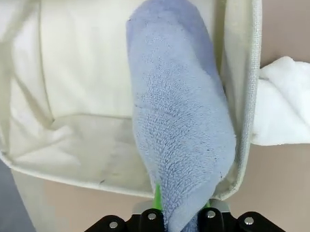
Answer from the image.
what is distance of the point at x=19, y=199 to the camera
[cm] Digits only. 183.6
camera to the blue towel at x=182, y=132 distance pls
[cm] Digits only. 13.4
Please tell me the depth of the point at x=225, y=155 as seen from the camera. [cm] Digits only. 12.8
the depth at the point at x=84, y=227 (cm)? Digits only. 46.5
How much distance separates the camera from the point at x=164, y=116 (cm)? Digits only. 14.5
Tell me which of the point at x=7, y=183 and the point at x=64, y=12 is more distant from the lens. point at x=7, y=183
